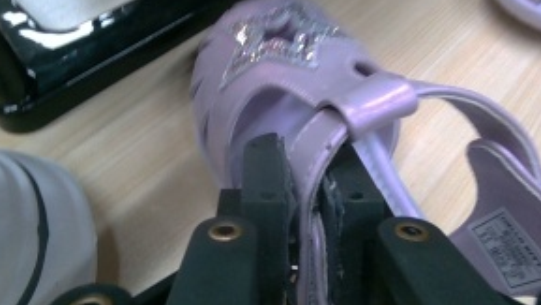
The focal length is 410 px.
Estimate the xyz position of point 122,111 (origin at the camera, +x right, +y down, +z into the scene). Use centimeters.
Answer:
(-6.3, -1.8, 17.1)

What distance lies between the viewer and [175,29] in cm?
18.6

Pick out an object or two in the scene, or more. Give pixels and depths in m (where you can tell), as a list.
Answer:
- soft purple plastic sandal (300,94)
- shoe rack (92,21): 0.177 m

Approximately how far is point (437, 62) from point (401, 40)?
21 millimetres

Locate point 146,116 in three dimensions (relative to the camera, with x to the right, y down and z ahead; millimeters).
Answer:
(-52, -15, 170)

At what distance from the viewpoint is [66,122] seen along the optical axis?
165mm

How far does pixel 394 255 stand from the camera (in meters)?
0.067

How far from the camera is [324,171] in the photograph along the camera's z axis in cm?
8.9

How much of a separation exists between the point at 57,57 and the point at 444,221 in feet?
0.555

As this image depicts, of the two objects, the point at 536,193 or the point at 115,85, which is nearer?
the point at 536,193

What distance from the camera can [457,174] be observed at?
0.169 meters

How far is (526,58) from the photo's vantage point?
0.210 m

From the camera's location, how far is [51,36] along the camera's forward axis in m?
0.170

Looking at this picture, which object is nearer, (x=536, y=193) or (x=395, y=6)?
(x=536, y=193)

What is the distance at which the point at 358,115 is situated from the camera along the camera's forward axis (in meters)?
0.087

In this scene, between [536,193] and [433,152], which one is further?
[433,152]

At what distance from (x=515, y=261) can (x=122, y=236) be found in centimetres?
12.2

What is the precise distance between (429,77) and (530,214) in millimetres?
109
